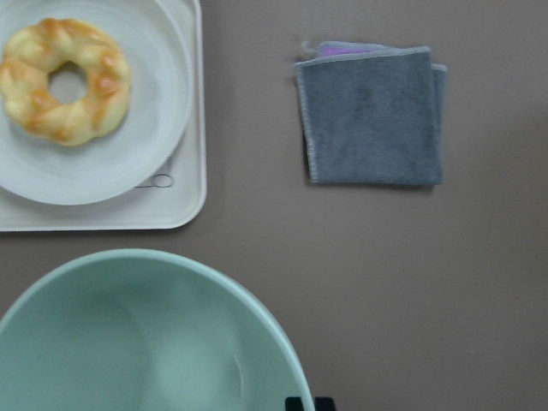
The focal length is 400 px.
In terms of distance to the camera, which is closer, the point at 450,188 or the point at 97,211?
the point at 97,211

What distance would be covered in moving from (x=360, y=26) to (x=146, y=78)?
19.7 cm

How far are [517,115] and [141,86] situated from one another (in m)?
0.348

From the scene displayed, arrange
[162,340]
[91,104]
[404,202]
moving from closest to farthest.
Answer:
[162,340]
[91,104]
[404,202]

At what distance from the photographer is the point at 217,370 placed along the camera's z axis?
0.639 feet

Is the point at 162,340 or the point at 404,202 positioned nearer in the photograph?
the point at 162,340

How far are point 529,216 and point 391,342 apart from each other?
0.179 m

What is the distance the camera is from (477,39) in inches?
14.66

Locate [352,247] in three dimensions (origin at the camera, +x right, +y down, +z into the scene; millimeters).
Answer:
(71, 39, 362)

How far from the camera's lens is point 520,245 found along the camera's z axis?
14.80 inches

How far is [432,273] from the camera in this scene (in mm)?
368

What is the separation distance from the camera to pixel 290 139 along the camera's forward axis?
35.6 centimetres

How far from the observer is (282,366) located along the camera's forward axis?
6.70 inches

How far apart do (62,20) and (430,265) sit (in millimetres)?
382

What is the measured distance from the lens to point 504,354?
374mm

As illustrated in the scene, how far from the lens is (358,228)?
36.2 cm

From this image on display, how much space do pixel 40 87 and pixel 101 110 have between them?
0.051m

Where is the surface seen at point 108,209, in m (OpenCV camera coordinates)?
(-0.144, 0.004, 0.341)

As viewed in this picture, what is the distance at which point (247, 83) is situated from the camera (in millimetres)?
353

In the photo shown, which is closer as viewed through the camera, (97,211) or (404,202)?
(97,211)

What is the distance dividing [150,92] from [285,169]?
0.136m

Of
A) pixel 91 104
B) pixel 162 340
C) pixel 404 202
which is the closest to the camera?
pixel 162 340

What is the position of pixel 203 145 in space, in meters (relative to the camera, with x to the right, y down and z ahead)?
(-0.063, -0.052, 0.347)
